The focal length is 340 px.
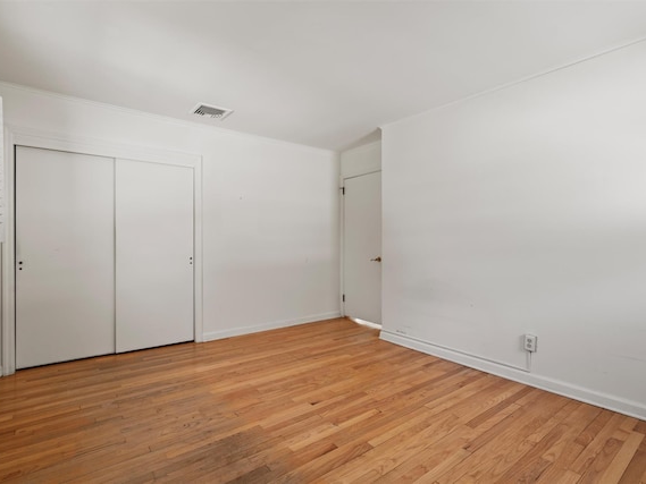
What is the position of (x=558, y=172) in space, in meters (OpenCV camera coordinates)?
(1.82, -0.54, 2.69)

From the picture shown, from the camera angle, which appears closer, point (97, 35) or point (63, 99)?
point (97, 35)

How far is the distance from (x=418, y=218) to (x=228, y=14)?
2.56 m

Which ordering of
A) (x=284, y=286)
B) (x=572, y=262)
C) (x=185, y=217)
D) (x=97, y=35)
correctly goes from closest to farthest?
1. (x=97, y=35)
2. (x=572, y=262)
3. (x=185, y=217)
4. (x=284, y=286)

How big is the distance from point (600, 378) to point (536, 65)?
237 cm

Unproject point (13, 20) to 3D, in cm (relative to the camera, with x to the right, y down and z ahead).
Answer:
(-190, -136, 200)

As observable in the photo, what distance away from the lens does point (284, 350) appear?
3.57 meters

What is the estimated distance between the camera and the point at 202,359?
129 inches

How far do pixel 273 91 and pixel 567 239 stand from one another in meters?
2.70

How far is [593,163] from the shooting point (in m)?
2.52

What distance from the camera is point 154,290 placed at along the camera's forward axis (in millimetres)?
3578

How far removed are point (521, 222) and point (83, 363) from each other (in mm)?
4153

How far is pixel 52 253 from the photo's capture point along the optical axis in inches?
120

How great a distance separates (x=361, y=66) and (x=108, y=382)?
10.7 ft

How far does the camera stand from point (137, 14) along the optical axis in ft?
6.51

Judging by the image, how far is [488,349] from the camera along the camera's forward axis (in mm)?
3088

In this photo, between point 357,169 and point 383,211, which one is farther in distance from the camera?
point 357,169

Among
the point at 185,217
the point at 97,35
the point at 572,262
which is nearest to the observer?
the point at 97,35

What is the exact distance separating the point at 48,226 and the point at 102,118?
116cm

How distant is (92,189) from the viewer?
3231mm

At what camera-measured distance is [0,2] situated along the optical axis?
72.7 inches

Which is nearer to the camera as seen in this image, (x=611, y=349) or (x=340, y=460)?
(x=340, y=460)

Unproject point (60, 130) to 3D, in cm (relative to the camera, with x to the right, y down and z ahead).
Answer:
(-244, -104, 306)
